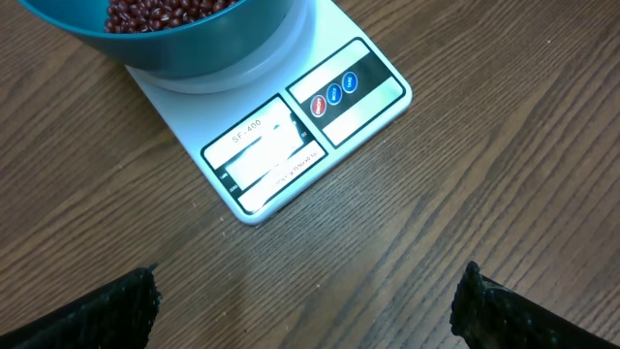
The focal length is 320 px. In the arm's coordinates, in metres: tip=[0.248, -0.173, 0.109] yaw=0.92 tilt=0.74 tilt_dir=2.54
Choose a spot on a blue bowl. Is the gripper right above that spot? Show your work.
Blue bowl: pixel (190, 49)
Going straight down, the gripper lands at: (315, 275)
Error right in the image ~ -0.062 m
Error up in the image ~ 0.110 m
Image right, in the arm's axes = (cos(yaw), sin(yaw)) = (cos(0.92), sin(0.92)) = (0.606, 0.796)
Image up, in the arm's axes = (-sin(yaw), cos(yaw)) = (-0.796, 0.606)
Move = error right * image right + error up * image up = -0.062 * (0.606, 0.796) + 0.110 * (-0.796, 0.606) = (-0.125, 0.017) m
Target = tip + move = (0.248, -0.173) + (-0.125, 0.017) = (0.123, -0.156) m
Distance to move = sqrt((-0.125)**2 + 0.017**2) = 0.126 m
Lined up (within 0.02 m)? 0.126 >= 0.02, so no
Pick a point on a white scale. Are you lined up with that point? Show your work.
White scale: pixel (267, 119)
Going straight down, the gripper lands at: (315, 275)
Error right in the image ~ -0.033 m
Error up in the image ~ 0.102 m
Image right, in the arm's axes = (cos(yaw), sin(yaw)) = (cos(0.92), sin(0.92)) = (0.606, 0.796)
Image up, in the arm's axes = (-sin(yaw), cos(yaw)) = (-0.796, 0.606)
Move = error right * image right + error up * image up = -0.033 * (0.606, 0.796) + 0.102 * (-0.796, 0.606) = (-0.101, 0.036) m
Target = tip + move = (0.248, -0.173) + (-0.101, 0.036) = (0.147, -0.137) m
Distance to move = sqrt((-0.101)**2 + 0.036**2) = 0.107 m
Lined up (within 0.02 m)? 0.107 >= 0.02, so no
